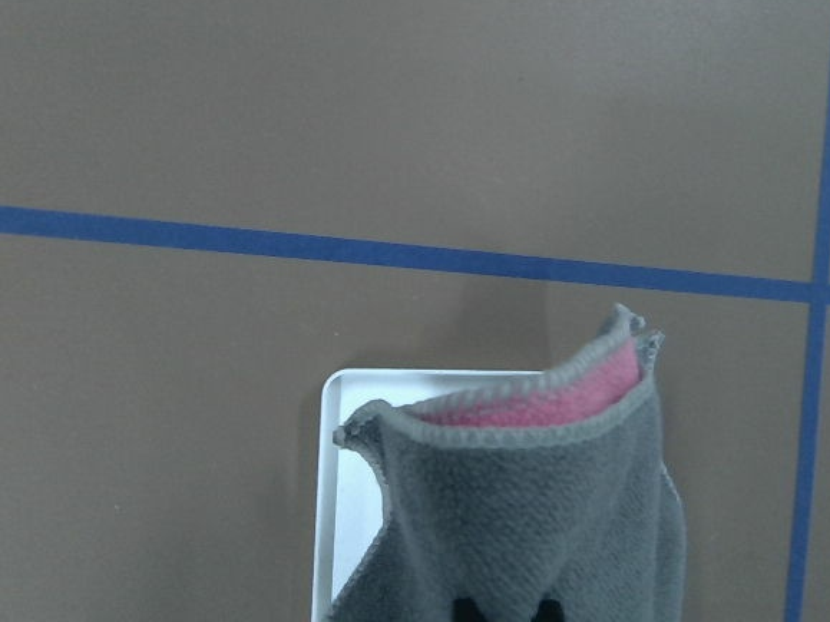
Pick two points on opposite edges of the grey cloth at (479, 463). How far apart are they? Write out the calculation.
Actual size ≈ 7.2 cm
Opposite edges: (370, 463), (661, 463)
Size in pixels = 661 − 370 = 291 px
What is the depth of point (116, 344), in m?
0.256
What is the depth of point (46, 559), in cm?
25.1
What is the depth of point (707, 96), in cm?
31.4
